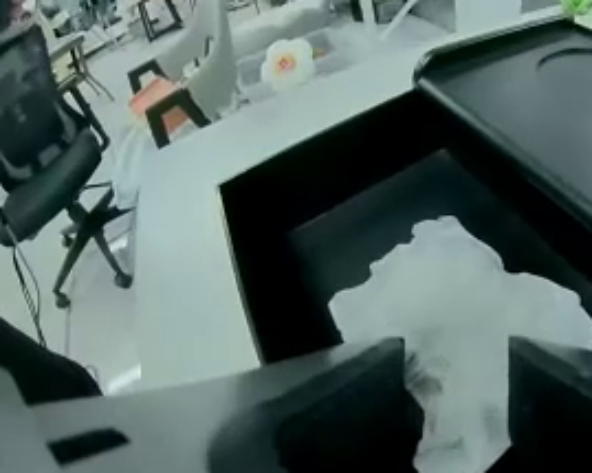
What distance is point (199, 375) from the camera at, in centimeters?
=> Depth: 20.0 cm.
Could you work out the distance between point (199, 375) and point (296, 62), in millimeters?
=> I'd say 1688 mm.
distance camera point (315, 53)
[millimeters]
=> Its depth is about 1723 mm.
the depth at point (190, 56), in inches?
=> Roughly 44.5 in from the viewpoint.
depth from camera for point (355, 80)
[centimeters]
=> About 32.6 cm.
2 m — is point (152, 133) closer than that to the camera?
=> yes
